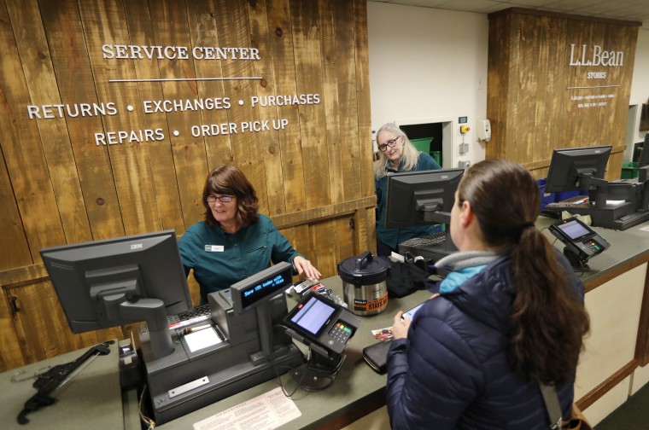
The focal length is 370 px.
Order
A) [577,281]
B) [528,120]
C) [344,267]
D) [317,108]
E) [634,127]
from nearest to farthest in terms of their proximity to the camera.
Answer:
1. [577,281]
2. [344,267]
3. [317,108]
4. [528,120]
5. [634,127]

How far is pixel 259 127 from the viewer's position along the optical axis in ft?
9.25

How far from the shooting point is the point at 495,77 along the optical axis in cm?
426

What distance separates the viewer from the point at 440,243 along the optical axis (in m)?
2.04

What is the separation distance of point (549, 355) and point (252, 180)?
2376 mm

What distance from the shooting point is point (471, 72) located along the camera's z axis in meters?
4.25

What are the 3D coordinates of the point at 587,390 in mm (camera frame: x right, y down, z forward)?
(1515, 1009, 2100)

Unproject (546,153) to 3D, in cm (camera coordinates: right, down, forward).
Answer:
(292, -80, 479)

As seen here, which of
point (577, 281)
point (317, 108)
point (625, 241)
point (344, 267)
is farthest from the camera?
point (317, 108)

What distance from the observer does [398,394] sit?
1.02 metres

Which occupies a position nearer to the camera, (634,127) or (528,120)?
(528,120)

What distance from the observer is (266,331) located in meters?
1.28

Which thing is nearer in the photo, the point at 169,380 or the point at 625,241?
the point at 169,380

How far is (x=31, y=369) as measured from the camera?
1.38m

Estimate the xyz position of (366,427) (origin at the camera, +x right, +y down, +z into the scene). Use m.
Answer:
(0.15, 0.73, 1.26)

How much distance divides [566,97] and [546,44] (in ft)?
2.68

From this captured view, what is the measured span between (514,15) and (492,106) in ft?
3.15

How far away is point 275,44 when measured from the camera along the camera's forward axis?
2764mm

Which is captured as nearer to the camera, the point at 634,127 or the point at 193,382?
the point at 193,382

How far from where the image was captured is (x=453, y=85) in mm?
4129

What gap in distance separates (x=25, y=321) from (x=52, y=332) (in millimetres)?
171

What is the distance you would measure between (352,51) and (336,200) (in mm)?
1276

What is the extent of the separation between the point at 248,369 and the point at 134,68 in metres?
2.07
